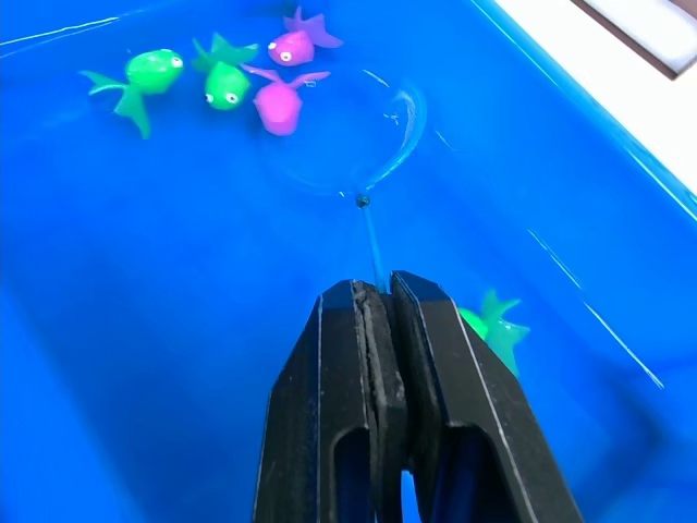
What's the spatial distance between point [586, 129] and point [239, 245] in cm? Answer: 13
Let me know the depth of point [575, 323]. Use cm. Answer: 17
How far is point [486, 303] from me, looking through this camera in cm? Answer: 17
Is the camera closer to point [586, 129] than to point [566, 280]? Answer: Yes.
Looking at this photo, what's the depth of point [427, 349] in cm? Answer: 7
